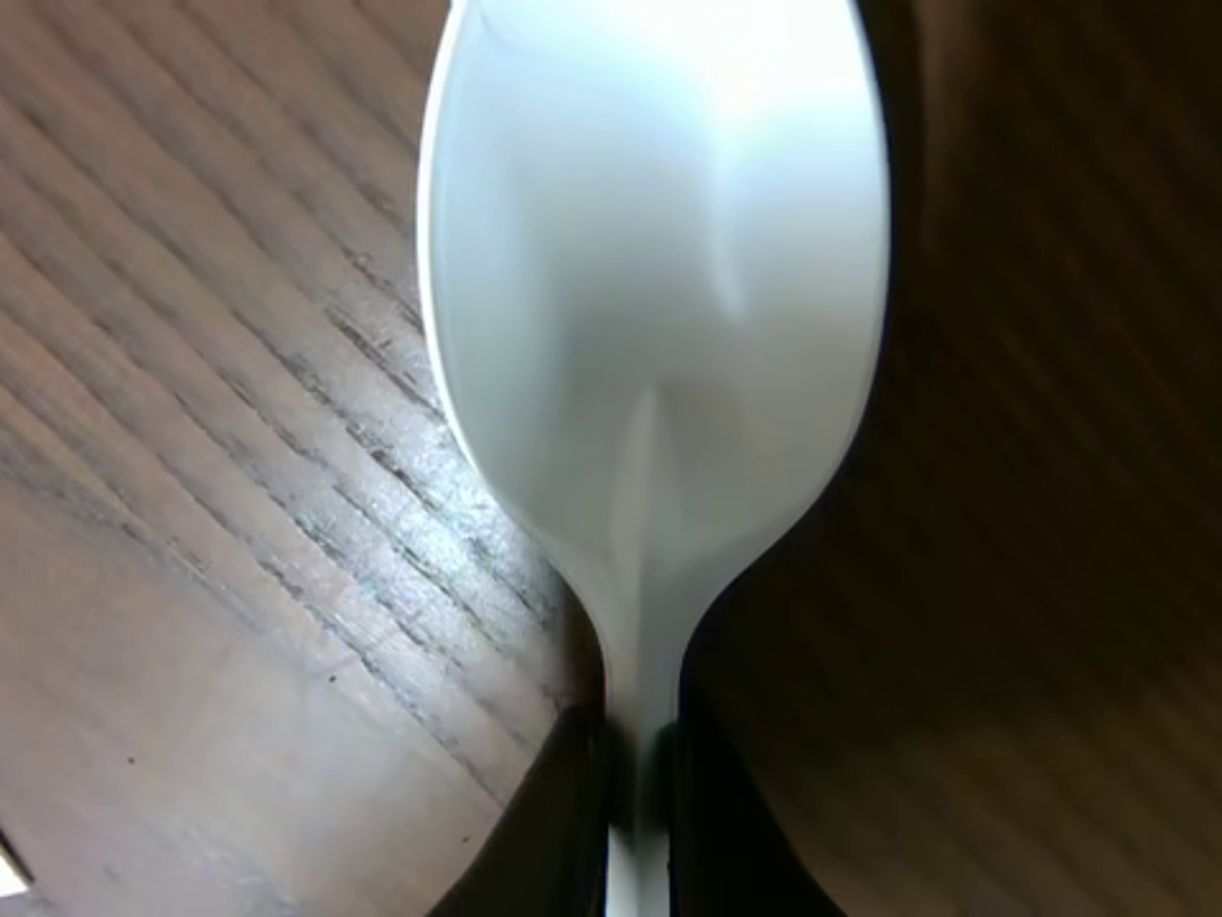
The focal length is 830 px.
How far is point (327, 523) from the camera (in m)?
0.09
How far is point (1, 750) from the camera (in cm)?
11.1
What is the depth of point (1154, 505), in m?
0.08
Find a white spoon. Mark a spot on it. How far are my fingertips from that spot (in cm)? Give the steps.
Where the fingertips would meet: at (623, 753), depth ≈ 9.5 cm
White spoon: at (655, 169), depth ≈ 7.2 cm
Ahead = object depth - fingertip depth = 7.2 - 9.5 = -2.3 cm
Right of the fingertips ≈ 0.3 cm
Down from the fingertips ≈ -5.9 cm
Total distance = √(ahead² + right² + down²) = √((-2.3)² + 0.3² + (-5.9)²) = 6.3 cm
